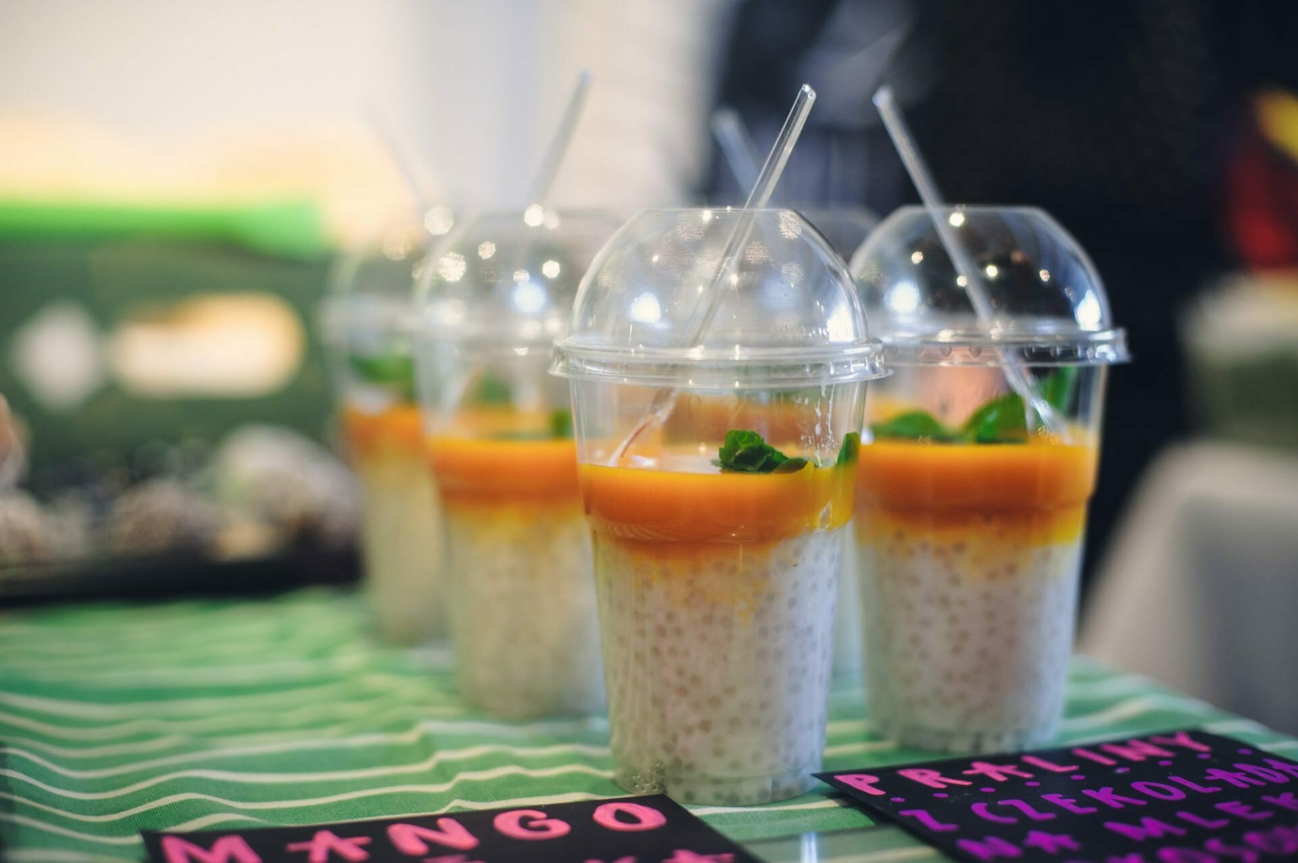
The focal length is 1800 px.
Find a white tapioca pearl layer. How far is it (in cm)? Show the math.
Pixel: (716, 663)
Edges: (712, 801), (722, 544)
Size in pixels = √((722 − 712)² + (801 − 544)²) = 257 px
True size ≈ 7.9 cm
Depth = focal length × true size ÷ size in pixels = 1800 × 7.9 ÷ 257 = 55.3 cm
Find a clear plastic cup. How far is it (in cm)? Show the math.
Pixel: (705, 515)
Edges: (715, 214), (715, 801)
Size in pixels = 801 − 214 = 587 px
True size ≈ 18.0 cm
Depth = focal length × true size ÷ size in pixels = 1800 × 18.0 ÷ 587 = 55.2 cm
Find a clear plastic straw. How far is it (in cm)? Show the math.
Pixel: (730, 259)
Edges: (616, 463), (812, 90)
Size in pixels = √((812 − 616)² + (463 − 90)²) = 421 px
True size ≈ 12.9 cm
Depth = focal length × true size ÷ size in pixels = 1800 × 12.9 ÷ 421 = 55.2 cm
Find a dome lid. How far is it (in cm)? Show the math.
Pixel: (746, 324)
Edges: (577, 303), (860, 308)
Size in pixels = √((860 − 577)² + (308 − 303)²) = 283 px
True size ≈ 8.7 cm
Depth = focal length × true size ÷ size in pixels = 1800 × 8.7 ÷ 283 = 55.3 cm
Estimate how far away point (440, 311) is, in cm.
67.8
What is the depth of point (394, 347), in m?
0.76
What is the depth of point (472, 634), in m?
0.66
